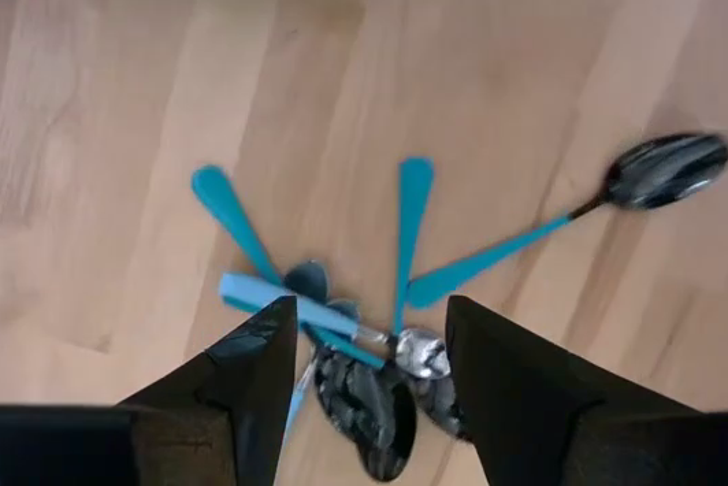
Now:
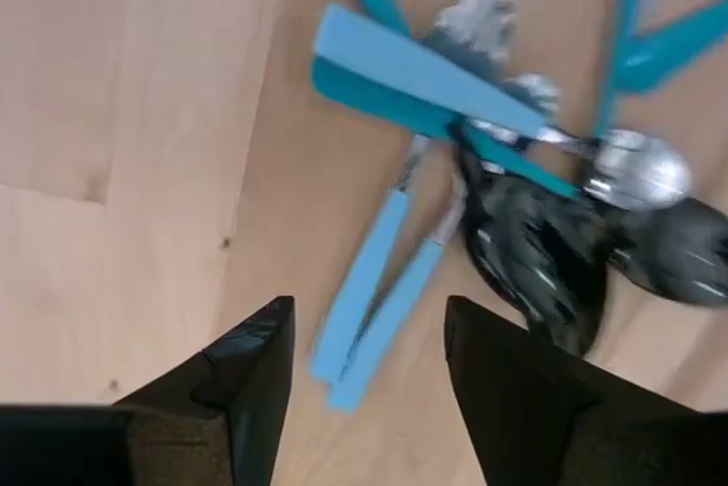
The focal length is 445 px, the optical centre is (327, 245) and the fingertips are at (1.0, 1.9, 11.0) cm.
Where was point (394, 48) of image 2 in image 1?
[266, 290]
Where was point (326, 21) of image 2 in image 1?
[222, 281]
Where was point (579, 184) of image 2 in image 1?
[388, 359]
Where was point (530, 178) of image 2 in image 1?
[354, 355]
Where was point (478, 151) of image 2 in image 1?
[321, 339]
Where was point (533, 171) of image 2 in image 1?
[356, 351]
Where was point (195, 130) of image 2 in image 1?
[162, 318]
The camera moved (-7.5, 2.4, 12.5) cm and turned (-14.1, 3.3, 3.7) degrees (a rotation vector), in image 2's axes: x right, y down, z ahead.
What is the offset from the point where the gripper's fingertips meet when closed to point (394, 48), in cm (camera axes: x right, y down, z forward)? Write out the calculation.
Same point in image 1: (266, 290)
Lens distortion: small
Corrected for the turn = (266, 290) rotated by (14.1, -3.3, -3.7) degrees = (239, 185)
Shift in x = 239 − 394 = -155 px
Pixels from centre = 239 − 327 = -88 px
Depth = (focal length × move right − pixels from centre × move ahead) / shift = (445 × (-7.5) − (-88) × 12.5) / (-155) = (-3337.5 − (-1100)) / (-155) = -2237.5 / (-155) = 14.4 cm
Right of the camera = (x − centre x) × depth / focal length = (394 − 327) × 14.4 / 445 = 2.2 cm
Down from the camera = (y − centre y) × depth / focal length = (48 − 245) × 14.4 / 445 = -6.4 cm
From the fingertips = (right, down, depth) − fingertips = (2.2, -6.4, 14.4) − (1.0, 1.9, 11.0) = (1.2, -8.3, 3.4) cm
Is that point where the fingertips would close? no
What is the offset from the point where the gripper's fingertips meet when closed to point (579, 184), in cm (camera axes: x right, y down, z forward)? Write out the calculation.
Same point in image 1: (388, 359)
Lens distortion: small
Corrected for the turn = (388, 359) rotated by (14.1, -3.3, -3.7) degrees = (364, 244)
Shift in x = 364 − 579 = -215 px
Pixels from centre = 364 − 327 = 37 px
Depth = (focal length × move right − pixels from centre × move ahead) / shift = (445 × (-7.5) − 37 × 12.5) / (-215) = (-3337.5 − 462.5) / (-215) = -3800 / (-215) = 17.7 cm
Right of the camera = (x − centre x) × depth / focal length = (579 − 327) × 17.7 / 445 = 10.0 cm
Down from the camera = (y − centre y) × depth / focal length = (184 − 245) × 17.7 / 445 = -2.4 cm
From the fingertips = (right, down, depth) − fingertips = (10.0, -2.4, 17.7) − (1.0, 1.9, 11.0) = (9.0, -4.3, 6.7) cm
Is that point where the fingertips would close? no
